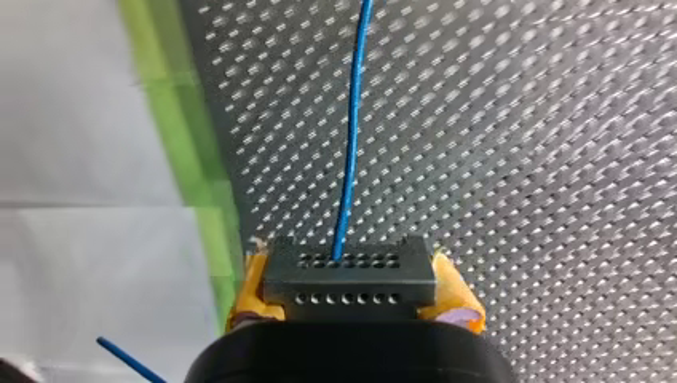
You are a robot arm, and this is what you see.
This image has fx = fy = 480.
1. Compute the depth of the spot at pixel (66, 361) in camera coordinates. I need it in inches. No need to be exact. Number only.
25
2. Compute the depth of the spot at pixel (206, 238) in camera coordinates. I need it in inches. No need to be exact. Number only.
19
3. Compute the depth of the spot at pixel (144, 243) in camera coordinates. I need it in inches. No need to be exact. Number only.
20
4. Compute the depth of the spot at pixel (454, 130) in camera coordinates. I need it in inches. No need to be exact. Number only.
16
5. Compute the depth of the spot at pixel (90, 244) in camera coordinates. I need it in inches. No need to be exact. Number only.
20
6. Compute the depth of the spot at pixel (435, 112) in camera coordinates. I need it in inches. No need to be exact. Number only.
16
